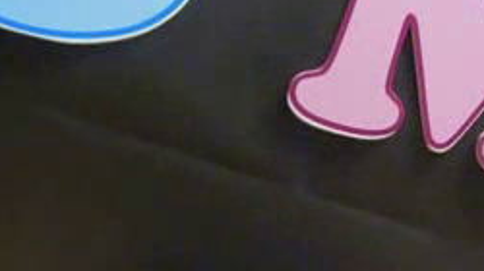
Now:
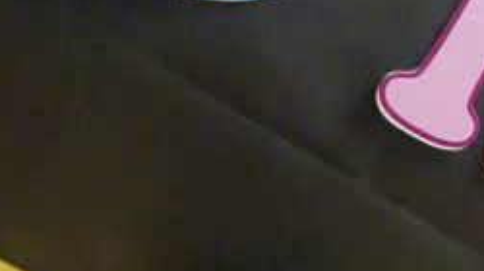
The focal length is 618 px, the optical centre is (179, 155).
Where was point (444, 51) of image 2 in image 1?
[347, 41]
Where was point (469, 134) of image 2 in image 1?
[395, 118]
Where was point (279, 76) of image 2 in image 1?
[190, 101]
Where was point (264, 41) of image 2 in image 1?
[166, 71]
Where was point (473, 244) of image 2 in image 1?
[433, 228]
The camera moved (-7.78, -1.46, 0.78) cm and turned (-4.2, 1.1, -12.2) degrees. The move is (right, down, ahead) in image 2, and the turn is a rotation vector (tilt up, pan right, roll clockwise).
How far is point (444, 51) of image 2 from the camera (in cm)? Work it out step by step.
Match in image 1: (347, 41)
Lens distortion: too large to triangulate
Depth ≈ 54.6 cm
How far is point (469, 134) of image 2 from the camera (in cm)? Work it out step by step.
Match in image 1: (395, 118)
Lens distortion: too large to triangulate
Depth ≈ 55.3 cm
